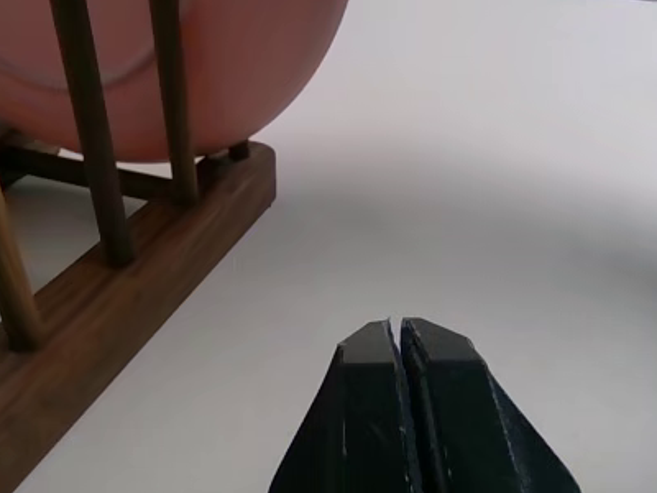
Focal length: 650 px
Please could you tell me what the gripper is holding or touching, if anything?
Nothing; its jaws are empty.
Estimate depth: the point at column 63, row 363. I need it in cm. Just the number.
15.0
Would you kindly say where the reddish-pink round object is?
It is in the wooden rack, behind the upright dowels.
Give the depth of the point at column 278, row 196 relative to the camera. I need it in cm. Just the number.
25.3
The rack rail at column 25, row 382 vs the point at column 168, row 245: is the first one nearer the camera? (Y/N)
Y.
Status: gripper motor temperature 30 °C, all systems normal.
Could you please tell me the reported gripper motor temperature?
30 °C
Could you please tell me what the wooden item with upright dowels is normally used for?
It is normally used for holding dishes such as plates upright.
